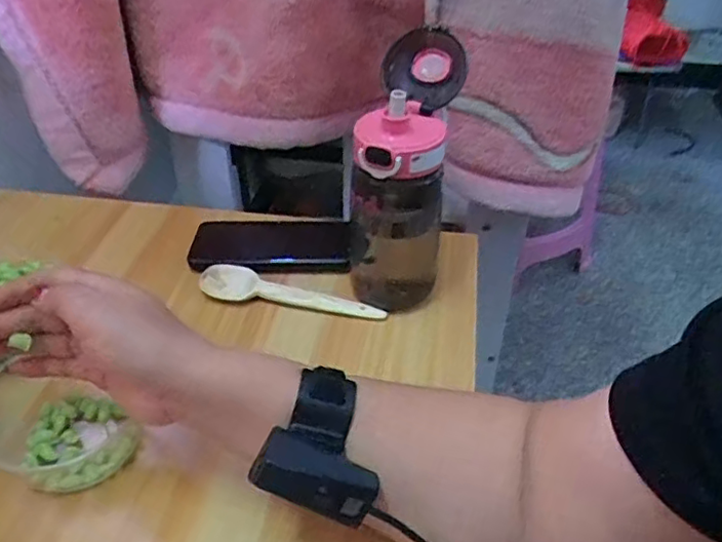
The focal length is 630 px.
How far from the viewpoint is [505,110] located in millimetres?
677

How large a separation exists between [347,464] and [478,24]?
0.48m

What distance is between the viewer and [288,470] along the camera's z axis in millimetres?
346

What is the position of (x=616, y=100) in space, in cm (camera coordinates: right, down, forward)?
(70.0, -46.7, 173.5)

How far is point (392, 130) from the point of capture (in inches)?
19.87

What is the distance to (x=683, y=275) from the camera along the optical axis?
1.61m

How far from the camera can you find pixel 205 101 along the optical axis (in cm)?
76.1

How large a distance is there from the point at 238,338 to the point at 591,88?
0.45 metres

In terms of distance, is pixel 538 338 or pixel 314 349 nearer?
pixel 314 349

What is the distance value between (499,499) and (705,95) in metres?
1.92

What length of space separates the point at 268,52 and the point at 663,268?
1.30 meters

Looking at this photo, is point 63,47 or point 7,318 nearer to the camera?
point 7,318

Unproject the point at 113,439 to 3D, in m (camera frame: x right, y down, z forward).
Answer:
(-0.181, 0.124, 0.464)

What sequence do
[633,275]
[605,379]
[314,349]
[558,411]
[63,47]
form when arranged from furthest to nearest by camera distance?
1. [633,275]
2. [605,379]
3. [63,47]
4. [314,349]
5. [558,411]

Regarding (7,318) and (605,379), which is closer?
(7,318)

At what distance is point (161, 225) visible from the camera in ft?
2.31

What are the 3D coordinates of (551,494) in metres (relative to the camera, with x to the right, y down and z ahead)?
(0.110, 0.129, 0.367)

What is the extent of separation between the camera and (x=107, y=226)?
70.8 centimetres

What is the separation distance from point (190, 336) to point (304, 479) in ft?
0.38

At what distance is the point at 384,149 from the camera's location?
495mm

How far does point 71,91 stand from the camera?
0.71 metres

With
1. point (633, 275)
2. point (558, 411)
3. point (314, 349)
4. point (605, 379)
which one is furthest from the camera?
point (633, 275)

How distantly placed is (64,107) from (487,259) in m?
1.02
